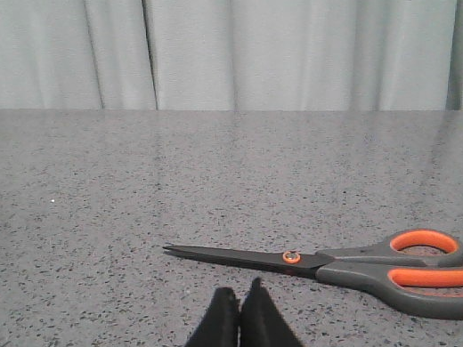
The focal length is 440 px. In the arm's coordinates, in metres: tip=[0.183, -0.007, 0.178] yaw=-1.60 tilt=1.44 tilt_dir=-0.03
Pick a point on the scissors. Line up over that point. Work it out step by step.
Scissors: at (379, 270)
Spot straight below the gripper: below the picture
Gap right in the picture ≈ 0.081 m
Gap up in the picture ≈ 0.111 m
Picture right, in the arm's axes = (cos(yaw), sin(yaw)) = (cos(-1.60), sin(-1.60)) = (-0.029, -1.000)
Picture up, in the arm's axes = (-sin(yaw), cos(yaw)) = (1.000, -0.029)
Move = gap right · picture right + gap up · picture up = 0.081 · (-0.029, -1.000) + 0.111 · (1.000, -0.029) = (0.109, -0.084) m
Goal = tip + move = (0.183, -0.007) + (0.109, -0.084) = (0.292, -0.091) m
Length of the move = √(0.109² + (-0.084)²) = 0.138 m
Lined up already (within 0.02 m)? 0.138 ≥ 0.02, so no
